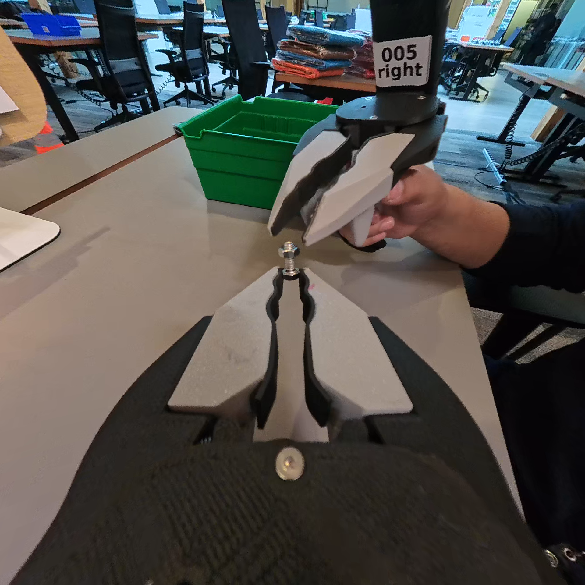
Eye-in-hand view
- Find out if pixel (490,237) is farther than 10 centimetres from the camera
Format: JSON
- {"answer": true}
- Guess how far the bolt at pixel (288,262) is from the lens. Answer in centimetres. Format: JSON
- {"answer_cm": 13.3}
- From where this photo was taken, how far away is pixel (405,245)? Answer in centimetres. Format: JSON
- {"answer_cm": 34.1}
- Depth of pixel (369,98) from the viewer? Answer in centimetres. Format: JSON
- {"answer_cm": 19.8}
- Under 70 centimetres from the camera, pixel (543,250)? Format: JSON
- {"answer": true}
